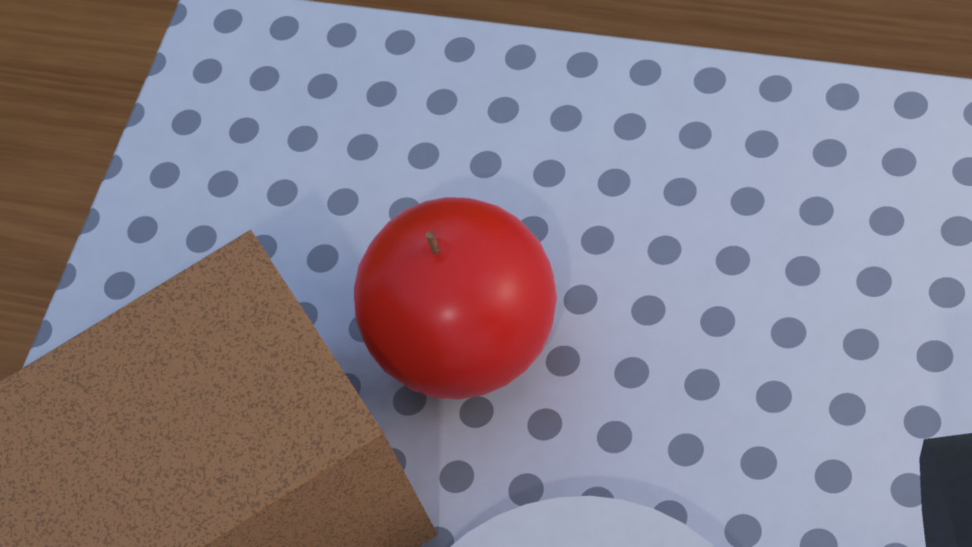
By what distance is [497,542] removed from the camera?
589mm

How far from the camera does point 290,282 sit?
0.678m

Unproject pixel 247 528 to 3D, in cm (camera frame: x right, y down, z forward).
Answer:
(-6.9, 7.3, 55.1)

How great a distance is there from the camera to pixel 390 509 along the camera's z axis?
1.932 feet

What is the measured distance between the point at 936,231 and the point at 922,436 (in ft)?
0.248

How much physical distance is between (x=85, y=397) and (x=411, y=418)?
0.117m

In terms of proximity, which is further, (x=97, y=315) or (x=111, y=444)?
(x=97, y=315)

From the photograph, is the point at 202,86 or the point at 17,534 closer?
the point at 17,534

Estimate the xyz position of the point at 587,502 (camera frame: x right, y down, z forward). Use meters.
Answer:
(0.031, 0.070, 0.590)

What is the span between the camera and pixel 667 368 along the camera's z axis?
0.634 meters

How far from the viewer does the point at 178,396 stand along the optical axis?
1.871 ft

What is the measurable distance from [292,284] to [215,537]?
0.494ft

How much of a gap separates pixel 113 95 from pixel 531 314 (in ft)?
4.094

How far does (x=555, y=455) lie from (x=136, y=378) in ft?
0.460

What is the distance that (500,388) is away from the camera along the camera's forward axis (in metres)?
0.642

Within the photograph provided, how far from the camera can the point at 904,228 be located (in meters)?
0.644

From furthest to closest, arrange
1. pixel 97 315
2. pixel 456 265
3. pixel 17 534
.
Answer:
1. pixel 97 315
2. pixel 456 265
3. pixel 17 534

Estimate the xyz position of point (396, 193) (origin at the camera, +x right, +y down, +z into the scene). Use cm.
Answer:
(-3.2, -2.9, 68.9)

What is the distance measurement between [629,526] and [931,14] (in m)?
1.174

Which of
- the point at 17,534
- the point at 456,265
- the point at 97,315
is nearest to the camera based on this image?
the point at 17,534

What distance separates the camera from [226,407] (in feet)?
1.855

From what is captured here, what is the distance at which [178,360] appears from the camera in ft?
1.891
